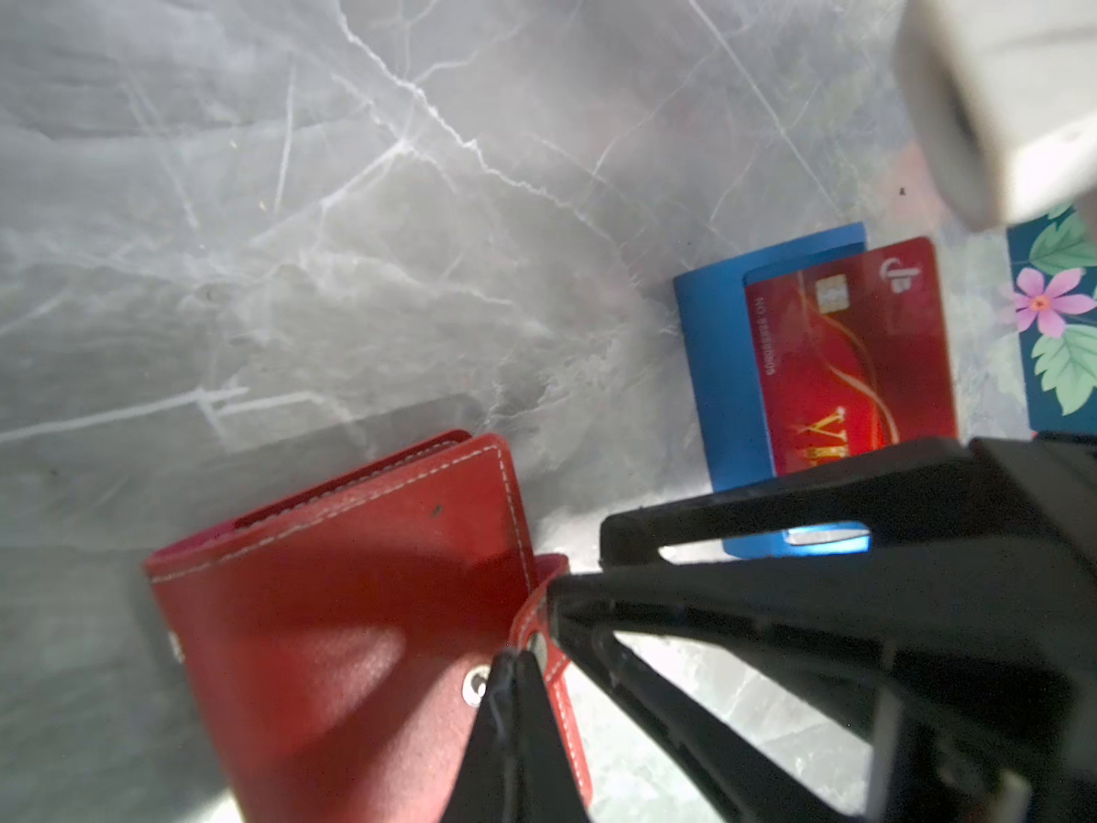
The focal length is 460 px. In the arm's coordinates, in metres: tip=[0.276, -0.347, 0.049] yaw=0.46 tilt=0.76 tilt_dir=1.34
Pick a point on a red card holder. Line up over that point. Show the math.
Red card holder: pixel (341, 605)
Where the gripper would land: (493, 644)
Gap right in the picture ~ -0.035 m
Gap up in the picture ~ 0.014 m
Picture right, in the arm's axes = (cos(yaw), sin(yaw)) = (cos(0.46), sin(0.46)) = (0.896, 0.444)
Picture up, in the arm's axes = (-sin(yaw), cos(yaw)) = (-0.444, 0.896)
Move = gap right * picture right + gap up * picture up = -0.035 * (0.896, 0.444) + 0.014 * (-0.444, 0.896) = (-0.038, -0.003) m
New position = tip + move = (0.276, -0.347) + (-0.038, -0.003) = (0.238, -0.350) m
Length of the move = sqrt((-0.038)**2 + (-0.003)**2) = 0.038 m
Lined up before moving (within 0.02 m)? 0.038 >= 0.02, so no
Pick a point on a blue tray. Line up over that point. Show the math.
Blue tray: pixel (713, 370)
Where the gripper would land: (493, 644)
Gap right in the picture ~ 0.093 m
Gap up in the picture ~ 0.071 m
Picture right, in the arm's axes = (cos(yaw), sin(yaw)) = (cos(0.46), sin(0.46)) = (0.896, 0.444)
Picture up, in the arm's axes = (-sin(yaw), cos(yaw)) = (-0.444, 0.896)
Move = gap right * picture right + gap up * picture up = 0.093 * (0.896, 0.444) + 0.071 * (-0.444, 0.896) = (0.052, 0.105) m
New position = tip + move = (0.276, -0.347) + (0.052, 0.105) = (0.328, -0.242) m
Length of the move = sqrt(0.052**2 + 0.105**2) = 0.117 m
Lined up before moving (within 0.02 m)? 0.117 >= 0.02, so no
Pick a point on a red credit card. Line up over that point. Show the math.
Red credit card: pixel (847, 357)
Where the gripper would land: (493, 644)
Gap right in the picture ~ 0.120 m
Gap up in the picture ~ 0.072 m
Picture right, in the arm's axes = (cos(yaw), sin(yaw)) = (cos(0.46), sin(0.46)) = (0.896, 0.444)
Picture up, in the arm's axes = (-sin(yaw), cos(yaw)) = (-0.444, 0.896)
Move = gap right * picture right + gap up * picture up = 0.120 * (0.896, 0.444) + 0.072 * (-0.444, 0.896) = (0.076, 0.118) m
New position = tip + move = (0.276, -0.347) + (0.076, 0.118) = (0.352, -0.229) m
Length of the move = sqrt(0.076**2 + 0.118**2) = 0.140 m
Lined up before moving (within 0.02 m)? 0.140 >= 0.02, so no
